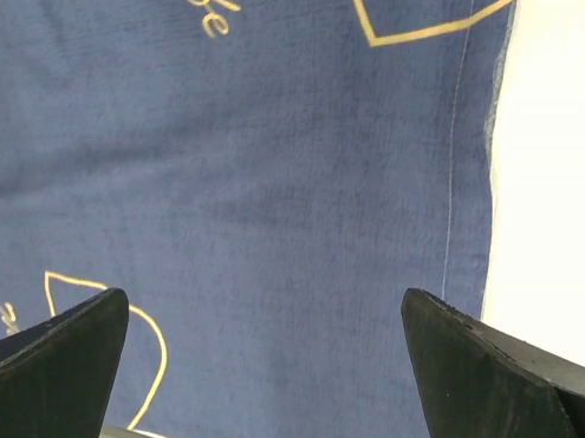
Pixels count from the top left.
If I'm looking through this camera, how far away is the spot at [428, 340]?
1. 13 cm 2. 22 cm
1
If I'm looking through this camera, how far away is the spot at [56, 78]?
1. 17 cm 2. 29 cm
2
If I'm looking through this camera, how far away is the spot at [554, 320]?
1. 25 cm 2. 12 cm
1
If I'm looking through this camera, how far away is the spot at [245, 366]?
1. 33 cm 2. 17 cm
1
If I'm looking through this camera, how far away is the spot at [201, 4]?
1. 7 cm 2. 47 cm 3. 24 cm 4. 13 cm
3
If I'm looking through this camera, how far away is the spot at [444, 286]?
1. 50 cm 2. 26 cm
2
